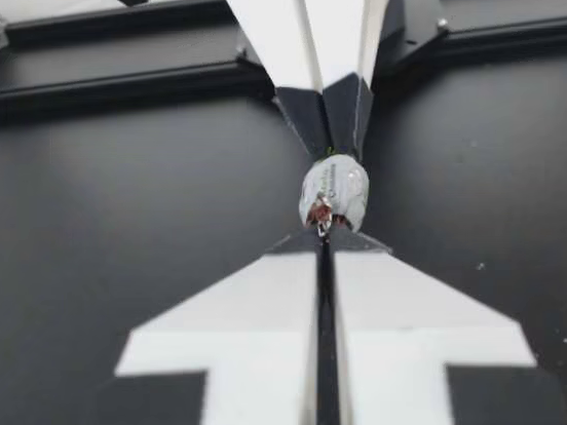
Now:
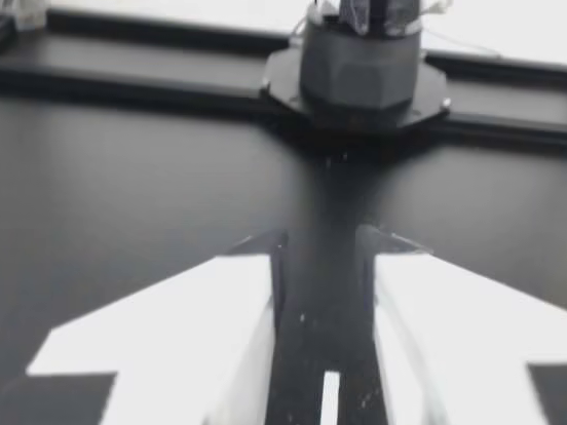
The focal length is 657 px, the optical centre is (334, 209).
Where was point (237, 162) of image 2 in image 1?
[228, 144]
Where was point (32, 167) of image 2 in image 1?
[16, 202]
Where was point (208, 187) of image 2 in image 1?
[200, 180]
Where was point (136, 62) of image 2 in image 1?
[107, 60]
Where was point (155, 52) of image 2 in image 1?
[126, 45]
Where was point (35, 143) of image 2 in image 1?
[16, 174]
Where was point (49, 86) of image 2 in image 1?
[22, 109]
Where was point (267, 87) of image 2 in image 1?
[243, 54]
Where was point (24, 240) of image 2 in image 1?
[17, 284]
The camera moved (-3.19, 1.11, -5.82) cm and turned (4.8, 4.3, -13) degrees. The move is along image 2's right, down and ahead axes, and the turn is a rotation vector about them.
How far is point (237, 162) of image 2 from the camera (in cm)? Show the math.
Match in image 1: (228, 144)
Lens distortion: small
Corrected for the turn = (228, 144) rotated by (-4.8, -4.3, 13) degrees = (189, 170)
Parallax in x = 189 − 237 = -48 px
Pixels from centre = 189 − 334 = -145 px
Depth = (focal length × move right − pixels from centre × move ahead) / parallax = (657 × (-3.19) − (-145) × (-5.82)) / (-48) = (-2095.83 − 843.9) / (-48) = -2939.73 / (-48) = 61.2 cm
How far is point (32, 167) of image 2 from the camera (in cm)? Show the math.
Match in image 1: (16, 202)
Lens distortion: small
Corrected for the turn = (16, 202) rotated by (-4.8, -4.3, 13) degrees = (-42, 178)
Parallax in x = -42 − 32 = -74 px
Pixels from centre = -42 − 334 = -376 px
Depth = (focal length × move right − pixels from centre × move ahead) / parallax = (657 × (-3.19) − (-376) × (-5.82)) / (-74) = (-2095.83 − 2188.32) / (-74) = -4284.15 / (-74) = 57.9 cm
